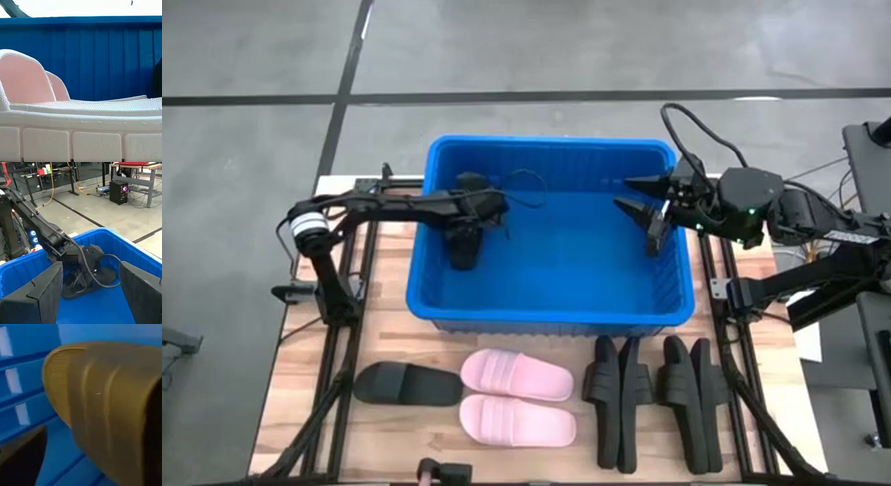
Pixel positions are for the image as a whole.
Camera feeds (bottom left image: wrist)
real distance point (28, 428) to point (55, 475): 0.05m.
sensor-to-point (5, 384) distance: 0.14m.
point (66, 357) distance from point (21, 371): 0.04m.
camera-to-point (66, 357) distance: 0.13m.
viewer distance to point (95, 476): 0.16m.
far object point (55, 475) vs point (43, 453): Point (55, 475).
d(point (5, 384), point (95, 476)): 0.11m.
